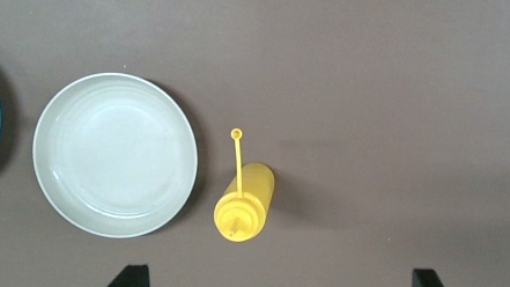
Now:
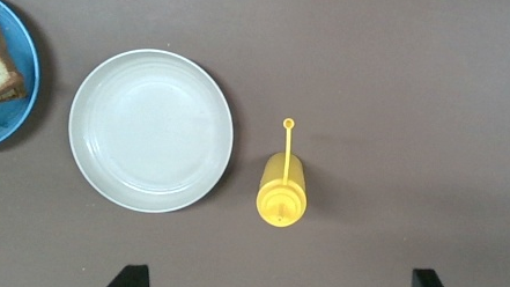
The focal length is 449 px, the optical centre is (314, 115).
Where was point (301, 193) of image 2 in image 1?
[258, 205]
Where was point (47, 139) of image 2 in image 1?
[16, 174]
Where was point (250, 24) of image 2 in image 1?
[204, 36]
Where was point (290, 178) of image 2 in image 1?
[245, 190]
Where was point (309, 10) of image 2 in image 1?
[261, 15]
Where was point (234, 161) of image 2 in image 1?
[203, 177]
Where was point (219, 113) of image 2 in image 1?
[181, 130]
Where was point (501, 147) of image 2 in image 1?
[479, 133]
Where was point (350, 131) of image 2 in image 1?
[319, 133]
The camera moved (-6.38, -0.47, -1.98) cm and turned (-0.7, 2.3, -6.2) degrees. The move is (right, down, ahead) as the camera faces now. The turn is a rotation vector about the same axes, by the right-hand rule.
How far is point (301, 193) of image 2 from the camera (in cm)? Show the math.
In image 1: (258, 205)
Lens distortion: small
Corrected for the turn = (258, 205) rotated by (0.7, -2.3, 6.2) degrees = (231, 192)
Parallax in x = 231 - 301 = -70 px
Pixels from centre = 231 - 314 = -83 px
Depth = (focal length × move right - pixels from centre × move ahead) / parallax = (449 × (-6.38) - (-83) × (-1.98)) / (-70) = (-2864.62 - 164.34) / (-70) = -3028.96 / (-70) = 43.3 cm
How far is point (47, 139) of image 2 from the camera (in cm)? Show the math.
In image 1: (16, 174)
Lens distortion: small
Corrected for the turn = (16, 174) rotated by (0.7, -2.3, 6.2) degrees = (-15, 136)
Parallax in x = -15 - 47 = -62 px
Pixels from centre = -15 - 314 = -329 px
Depth = (focal length × move right - pixels from centre × move ahead) / parallax = (449 × (-6.38) - (-329) × (-1.98)) / (-62) = (-2864.62 - 651.42) / (-62) = -3516.04 / (-62) = 56.7 cm
